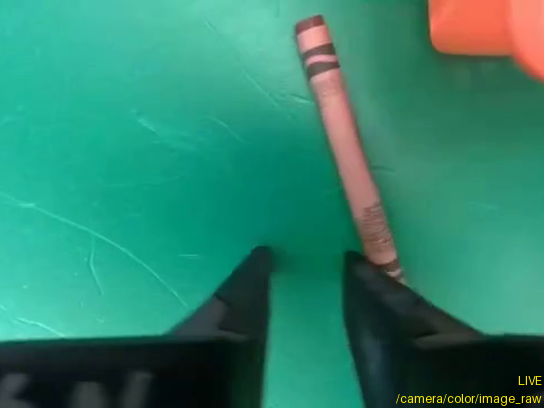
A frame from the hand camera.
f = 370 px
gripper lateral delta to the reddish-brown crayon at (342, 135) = right by 0.8 cm
